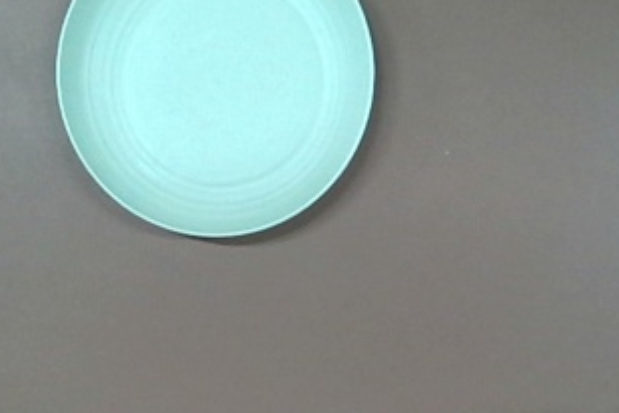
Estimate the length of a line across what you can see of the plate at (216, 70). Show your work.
Real size ≈ 23.0 cm
Opposite edges: (56, 72), (374, 72)
Size in pixels = 374 - 56 = 318 px
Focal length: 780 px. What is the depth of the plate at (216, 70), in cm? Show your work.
Distance from the camera = focal length * real size / size in pixels = 780 * 23.0 / 318 = 56.4 cm
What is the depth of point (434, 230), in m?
0.578
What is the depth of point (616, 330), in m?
0.580
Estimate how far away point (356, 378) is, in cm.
59.6
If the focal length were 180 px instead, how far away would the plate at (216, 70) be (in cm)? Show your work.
Distance from the camera = focal length * real size / size in pixels = 180 * 23.0 / 318 = 13.0 cm
